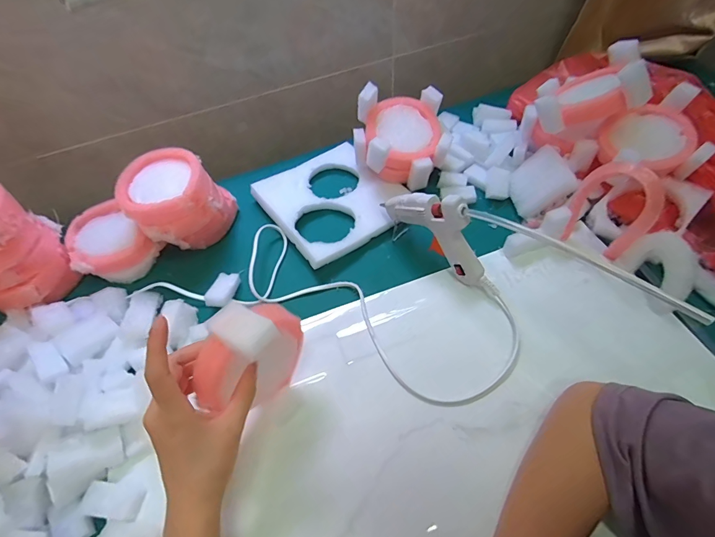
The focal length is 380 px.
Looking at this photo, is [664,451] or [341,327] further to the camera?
[341,327]

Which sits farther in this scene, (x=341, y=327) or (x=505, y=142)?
(x=505, y=142)

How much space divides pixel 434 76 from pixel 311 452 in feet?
2.354

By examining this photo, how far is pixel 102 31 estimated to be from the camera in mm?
509

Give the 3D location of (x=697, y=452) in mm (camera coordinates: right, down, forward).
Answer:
(214, 116, 239)

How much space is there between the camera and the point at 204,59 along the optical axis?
23.20 inches

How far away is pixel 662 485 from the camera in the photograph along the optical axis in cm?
26.1

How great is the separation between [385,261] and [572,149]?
0.921 ft

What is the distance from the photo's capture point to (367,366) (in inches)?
15.91

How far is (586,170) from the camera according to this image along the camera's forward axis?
49.6 centimetres

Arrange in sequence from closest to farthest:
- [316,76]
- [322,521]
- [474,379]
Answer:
[322,521]
[474,379]
[316,76]

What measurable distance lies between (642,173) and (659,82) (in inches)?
11.10

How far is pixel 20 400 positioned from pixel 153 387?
19.0 centimetres

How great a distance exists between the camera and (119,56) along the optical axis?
54.0cm

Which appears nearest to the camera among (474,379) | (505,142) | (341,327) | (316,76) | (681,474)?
(681,474)

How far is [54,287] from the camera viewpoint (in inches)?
18.34

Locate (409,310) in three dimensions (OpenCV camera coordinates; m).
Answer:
(0.060, 0.048, 0.439)

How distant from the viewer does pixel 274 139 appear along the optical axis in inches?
29.12

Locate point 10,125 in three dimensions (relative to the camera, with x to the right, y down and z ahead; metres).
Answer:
(-0.512, -0.211, 0.561)

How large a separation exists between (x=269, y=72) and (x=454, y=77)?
38.5 cm

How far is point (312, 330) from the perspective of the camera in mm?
440

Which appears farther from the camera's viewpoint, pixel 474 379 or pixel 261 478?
pixel 474 379

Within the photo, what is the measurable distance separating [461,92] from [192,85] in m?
0.532
